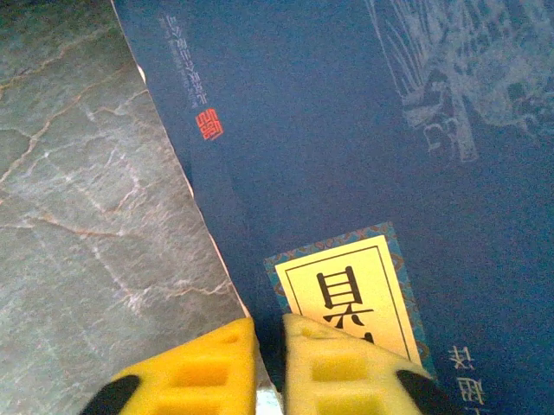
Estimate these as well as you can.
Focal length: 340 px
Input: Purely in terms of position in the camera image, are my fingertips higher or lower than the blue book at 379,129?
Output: The fingertips are lower in the camera image.
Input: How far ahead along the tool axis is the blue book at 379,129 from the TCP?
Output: Approx. 1.2 cm.
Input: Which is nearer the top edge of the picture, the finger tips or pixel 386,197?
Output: Pixel 386,197 is nearer the top of the picture than the finger tips.
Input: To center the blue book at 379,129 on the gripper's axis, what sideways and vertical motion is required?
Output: It's 2.4 cm right and 5.4 cm up.
